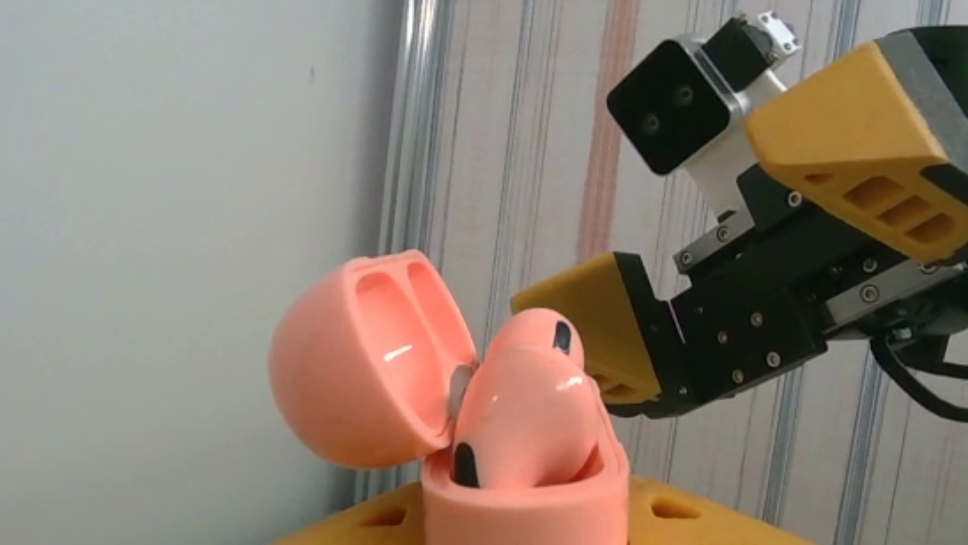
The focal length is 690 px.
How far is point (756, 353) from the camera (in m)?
0.243
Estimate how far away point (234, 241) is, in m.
0.725
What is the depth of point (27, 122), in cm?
53.0
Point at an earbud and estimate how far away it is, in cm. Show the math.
Location: (530, 420)
Edges: (462, 399), (600, 399)
Size in pixels = 600 - 462 = 138 px
True size: about 1.4 cm
Depth = focal length * true size / size in pixels = 690 * 1.4 / 138 = 7.0 cm
